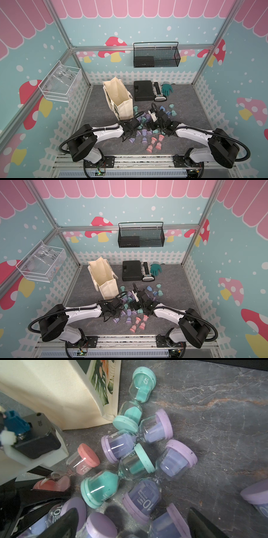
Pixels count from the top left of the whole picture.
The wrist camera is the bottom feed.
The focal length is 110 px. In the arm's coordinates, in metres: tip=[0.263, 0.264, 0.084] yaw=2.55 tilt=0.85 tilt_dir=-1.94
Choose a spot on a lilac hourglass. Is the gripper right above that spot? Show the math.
Lilac hourglass: at (142, 496)
Going straight down, the gripper lands at: (141, 512)
Gap right in the image ≈ 0.001 m
Gap up in the image ≈ 0.015 m
Image right, in the arm's axes = (cos(yaw), sin(yaw)) = (cos(2.55), sin(2.55)) = (-0.830, 0.558)
Image up, in the arm's axes = (-sin(yaw), cos(yaw)) = (-0.558, -0.830)
Move = gap right × image right + gap up × image up = 0.001 × (-0.830, 0.558) + 0.015 × (-0.558, -0.830) = (-0.009, -0.012) m
New position = tip + move = (0.263, 0.264) + (-0.009, -0.012) = (0.254, 0.252) m
Length of the move = √((-0.009)² + (-0.012)²) = 0.015 m
Lined up (within 0.02 m)? 0.015 < 0.02, so yes
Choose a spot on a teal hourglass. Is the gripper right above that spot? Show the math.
Teal hourglass: at (100, 487)
Going straight down, the gripper lands at: (141, 512)
Gap right in the image ≈ -0.056 m
Gap up in the image ≈ 0.026 m
Image right, in the arm's axes = (cos(yaw), sin(yaw)) = (cos(2.55), sin(2.55)) = (-0.830, 0.558)
Image up, in the arm's axes = (-sin(yaw), cos(yaw)) = (-0.558, -0.830)
Move = gap right × image right + gap up × image up = -0.056 × (-0.830, 0.558) + 0.026 × (-0.558, -0.830) = (0.032, -0.053) m
New position = tip + move = (0.263, 0.264) + (0.032, -0.053) = (0.295, 0.211) m
Length of the move = √(0.032² + (-0.053)²) = 0.062 m
Lined up (within 0.02 m)? 0.062 ≥ 0.02, so no
